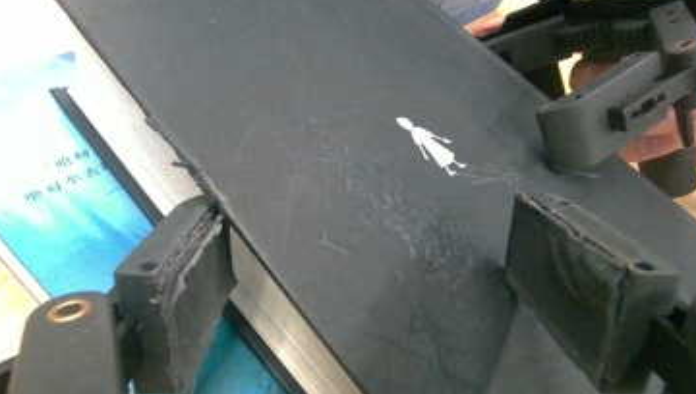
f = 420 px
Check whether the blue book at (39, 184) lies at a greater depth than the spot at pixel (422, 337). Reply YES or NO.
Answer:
YES
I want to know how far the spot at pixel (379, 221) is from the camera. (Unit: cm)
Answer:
Somewhere near 9.7 cm.
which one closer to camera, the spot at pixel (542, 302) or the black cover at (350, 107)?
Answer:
The spot at pixel (542, 302) sits closer.
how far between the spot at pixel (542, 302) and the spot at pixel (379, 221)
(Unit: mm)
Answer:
Around 37 mm, point to point.
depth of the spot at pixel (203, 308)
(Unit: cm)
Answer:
7.6 cm or so.
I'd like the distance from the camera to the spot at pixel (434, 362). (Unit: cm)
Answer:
Roughly 8.1 cm from the viewpoint.
